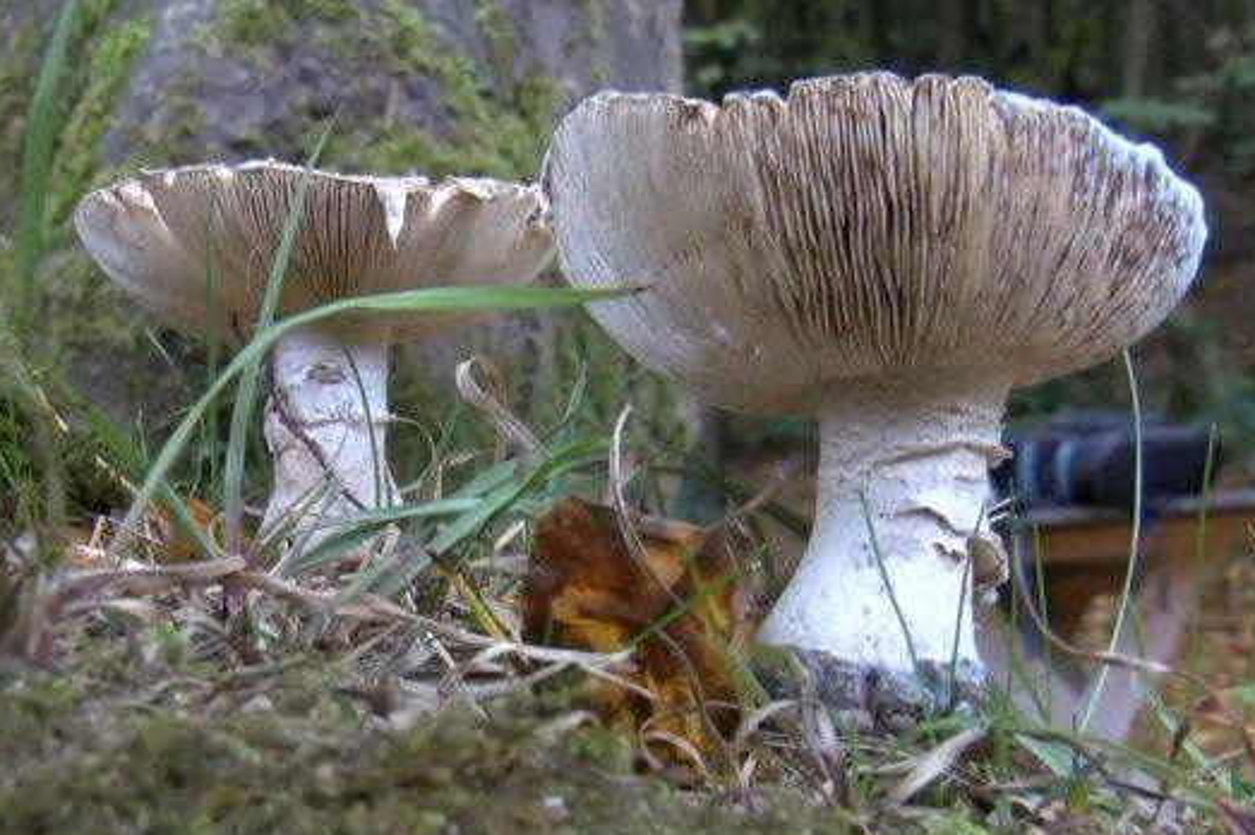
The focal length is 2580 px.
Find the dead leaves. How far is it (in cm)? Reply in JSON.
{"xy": [646, 620], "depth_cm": 42.8}
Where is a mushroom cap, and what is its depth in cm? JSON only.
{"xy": [867, 236], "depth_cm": 45.7}
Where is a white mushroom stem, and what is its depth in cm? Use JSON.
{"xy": [908, 517], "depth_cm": 48.2}
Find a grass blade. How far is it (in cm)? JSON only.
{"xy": [341, 308], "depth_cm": 41.4}
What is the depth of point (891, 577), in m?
0.479
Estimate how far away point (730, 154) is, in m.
0.449
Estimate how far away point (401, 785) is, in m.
0.339
